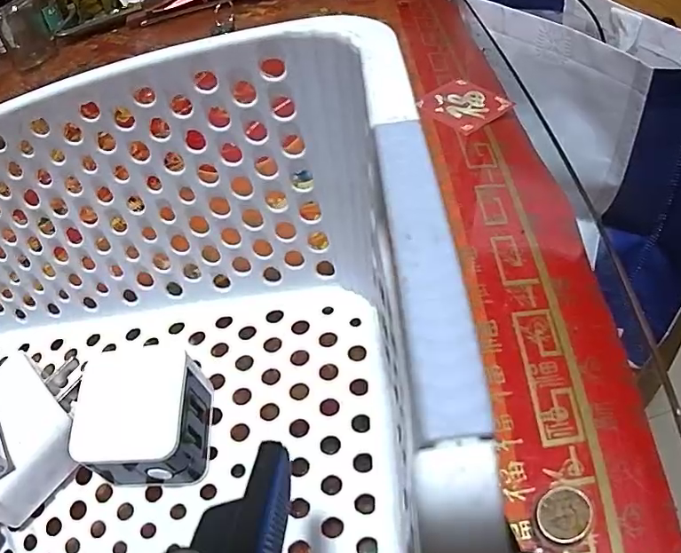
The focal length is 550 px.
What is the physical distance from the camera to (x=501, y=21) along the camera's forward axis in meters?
0.44

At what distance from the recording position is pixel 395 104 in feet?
0.39

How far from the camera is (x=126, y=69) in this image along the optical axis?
0.17m

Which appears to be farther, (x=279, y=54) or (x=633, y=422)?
(x=633, y=422)

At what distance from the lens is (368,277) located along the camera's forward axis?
221mm

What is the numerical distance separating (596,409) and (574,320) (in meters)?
0.04

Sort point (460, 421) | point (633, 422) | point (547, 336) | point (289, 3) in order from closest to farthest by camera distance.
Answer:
point (460, 421) < point (633, 422) < point (547, 336) < point (289, 3)

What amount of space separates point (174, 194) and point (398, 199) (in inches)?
5.22

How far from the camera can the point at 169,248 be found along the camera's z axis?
0.22 meters

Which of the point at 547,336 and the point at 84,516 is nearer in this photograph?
the point at 84,516

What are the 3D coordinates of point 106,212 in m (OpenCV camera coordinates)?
(-0.095, -0.027, 0.208)

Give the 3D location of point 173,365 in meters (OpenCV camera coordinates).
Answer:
(-0.060, 0.031, 0.186)

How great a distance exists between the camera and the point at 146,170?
196 mm

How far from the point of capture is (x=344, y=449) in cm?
18.7

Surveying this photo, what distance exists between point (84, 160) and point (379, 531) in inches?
6.80

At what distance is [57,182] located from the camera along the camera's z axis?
0.20 meters

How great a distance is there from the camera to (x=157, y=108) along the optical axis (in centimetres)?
17.7

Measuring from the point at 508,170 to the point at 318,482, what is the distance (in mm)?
199

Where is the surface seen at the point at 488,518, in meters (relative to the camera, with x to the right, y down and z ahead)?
(0.018, 0.030, 0.061)

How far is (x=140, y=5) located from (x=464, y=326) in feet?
2.08

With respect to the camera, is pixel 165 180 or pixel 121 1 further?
pixel 121 1

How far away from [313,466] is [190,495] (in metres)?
0.05

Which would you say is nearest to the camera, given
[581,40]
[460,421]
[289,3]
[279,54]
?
[460,421]
